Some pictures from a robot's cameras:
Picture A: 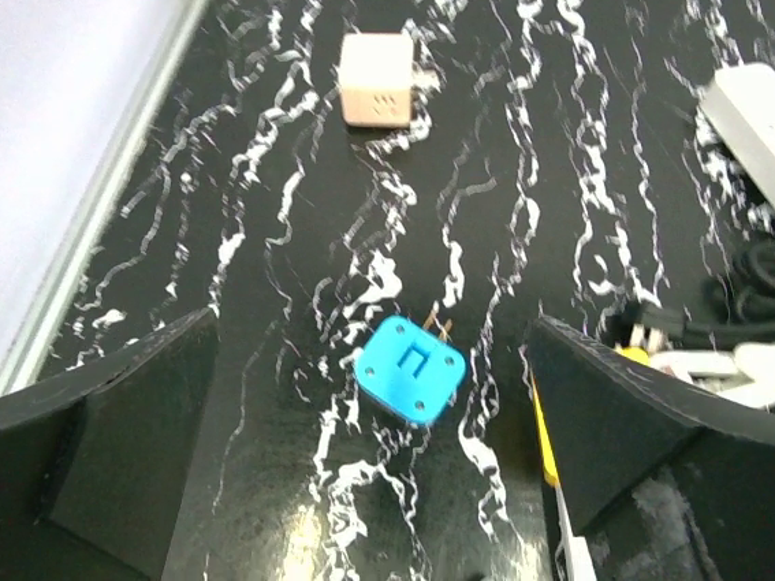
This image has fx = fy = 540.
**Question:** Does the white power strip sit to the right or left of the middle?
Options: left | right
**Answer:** right

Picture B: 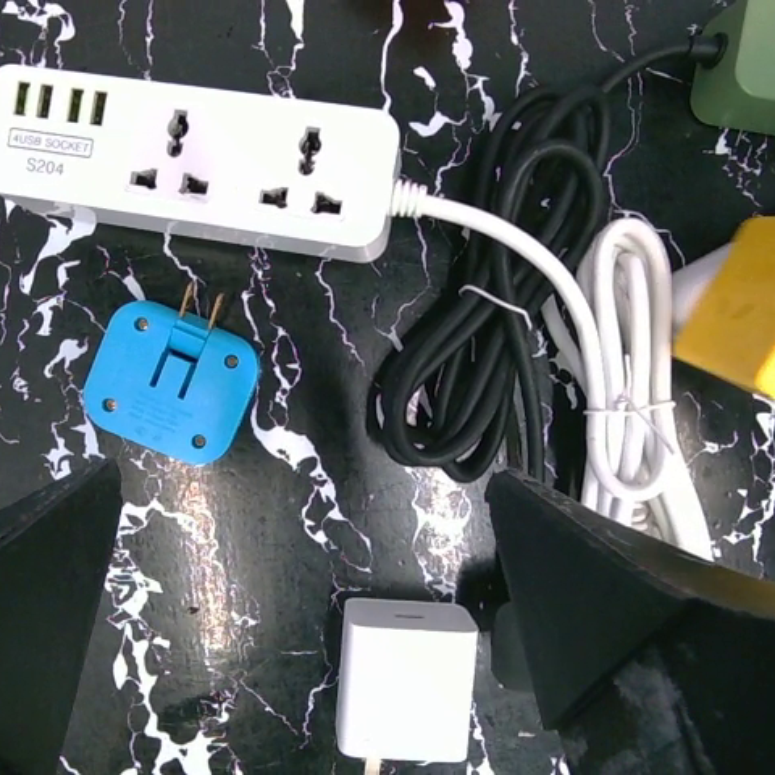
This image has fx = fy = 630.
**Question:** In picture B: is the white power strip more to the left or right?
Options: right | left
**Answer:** left

